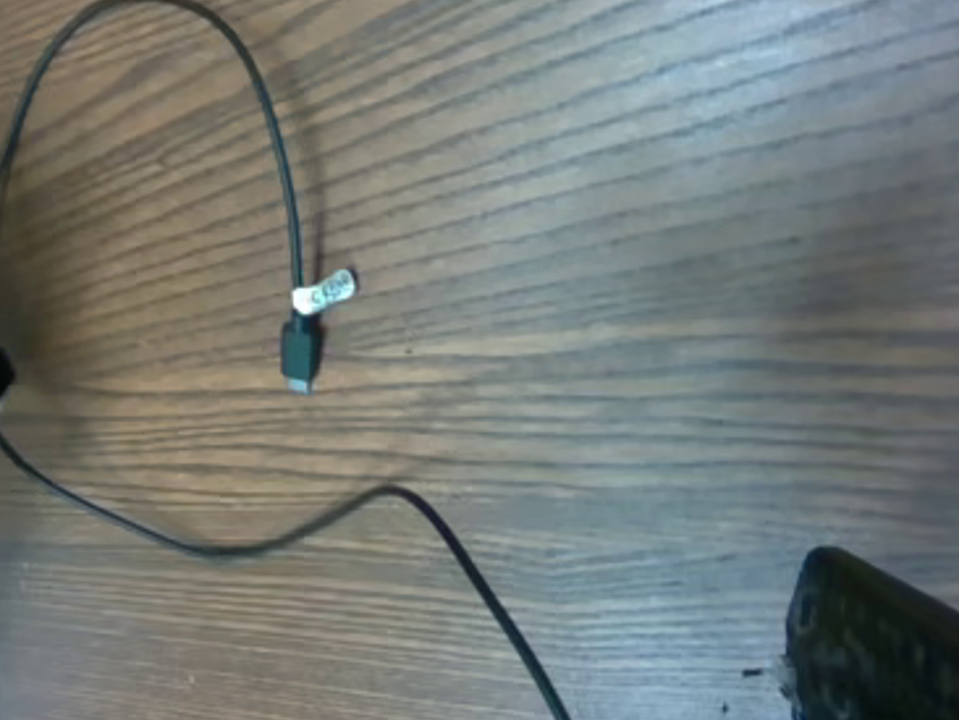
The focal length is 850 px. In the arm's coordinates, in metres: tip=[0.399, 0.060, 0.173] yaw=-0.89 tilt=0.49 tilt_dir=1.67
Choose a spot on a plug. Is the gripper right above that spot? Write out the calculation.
Plug: at (302, 336)
Spot straight below the gripper: (626, 299)
Gap right in the image ≈ -0.109 m
Gap up in the image ≈ -0.021 m
Image right, in the arm's axes = (cos(yaw), sin(yaw)) = (cos(-0.89), sin(-0.89)) = (0.629, -0.777)
Image up, in the arm's axes = (-sin(yaw), cos(yaw)) = (0.777, 0.629)
Move = gap right · image right + gap up · image up = -0.109 · (0.629, -0.777) + (-0.021) · (0.777, 0.629) = (-0.085, 0.071) m
Goal = tip + move = (0.399, 0.060) + (-0.085, 0.071) = (0.314, 0.131) m
Distance to move = √((-0.085)² + 0.071²) = 0.111 m
Lined up (within 0.02 m)? 0.111 ≥ 0.02, so no
